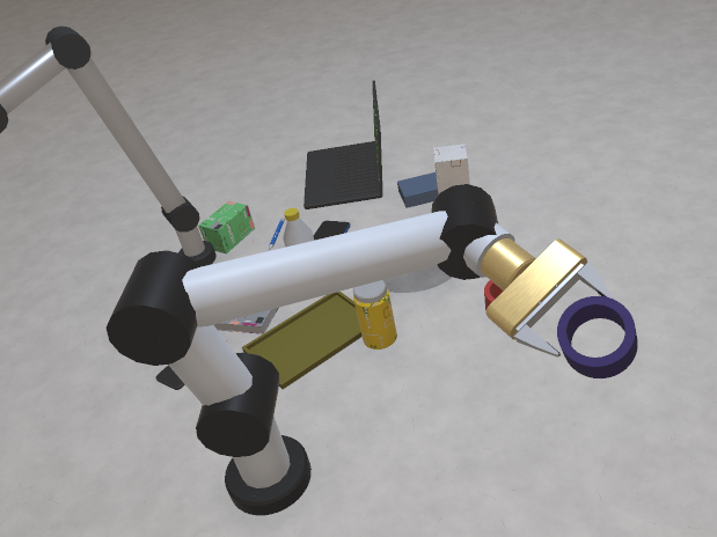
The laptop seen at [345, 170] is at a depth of 2.0 m.
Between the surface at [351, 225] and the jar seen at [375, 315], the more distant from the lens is the surface at [351, 225].
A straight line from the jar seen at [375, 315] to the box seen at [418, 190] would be 0.5 m long.
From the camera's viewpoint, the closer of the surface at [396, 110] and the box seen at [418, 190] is the box seen at [418, 190].
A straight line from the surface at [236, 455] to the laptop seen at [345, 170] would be 1.1 m long.
